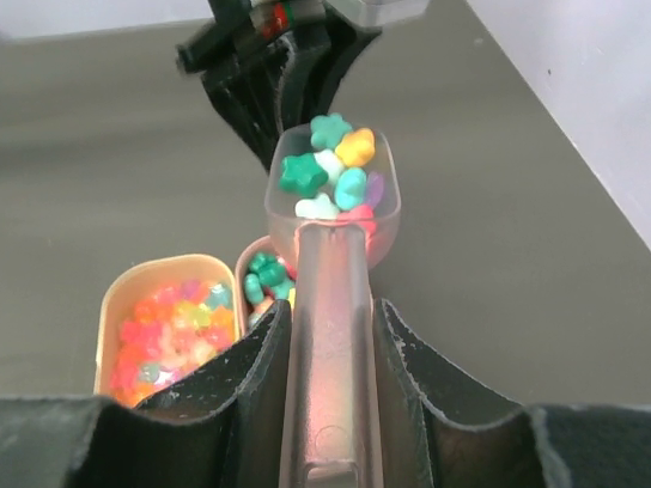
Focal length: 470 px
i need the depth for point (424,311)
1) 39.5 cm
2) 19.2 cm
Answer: 1
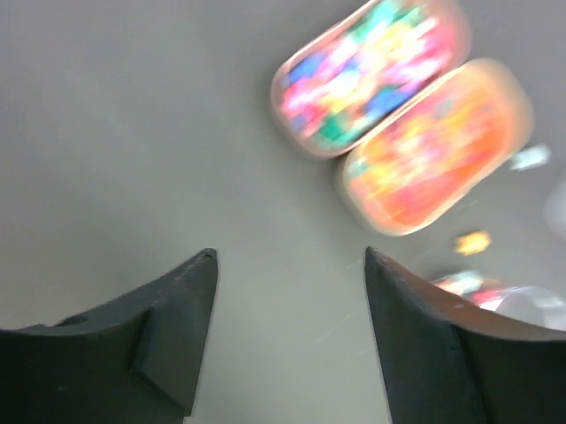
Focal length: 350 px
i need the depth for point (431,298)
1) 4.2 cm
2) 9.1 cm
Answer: 2
